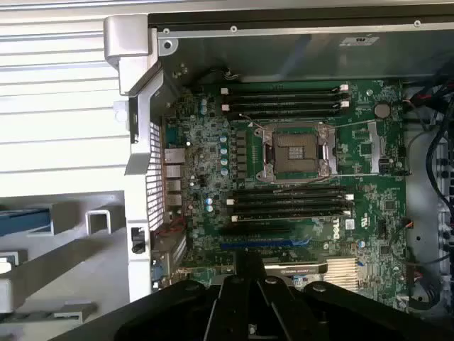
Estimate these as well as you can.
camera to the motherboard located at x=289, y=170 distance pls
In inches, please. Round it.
14 inches
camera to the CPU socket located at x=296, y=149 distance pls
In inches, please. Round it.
14 inches
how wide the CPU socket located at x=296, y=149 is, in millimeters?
87 millimeters
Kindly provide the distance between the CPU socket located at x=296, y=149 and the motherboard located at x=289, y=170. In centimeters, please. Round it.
3 centimeters
